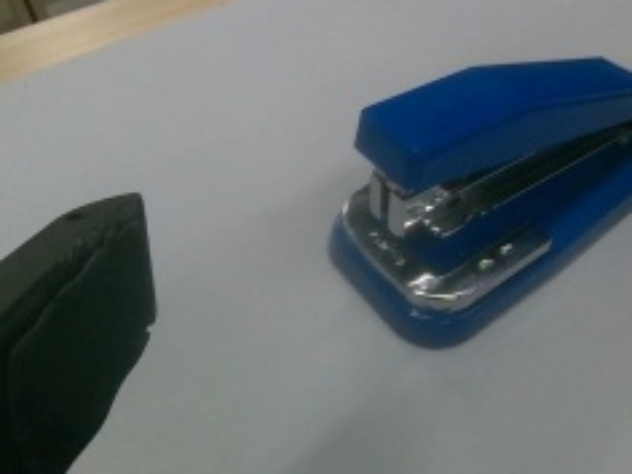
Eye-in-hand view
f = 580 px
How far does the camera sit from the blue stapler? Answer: approx. 16.4cm
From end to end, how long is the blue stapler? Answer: approx. 11.3cm
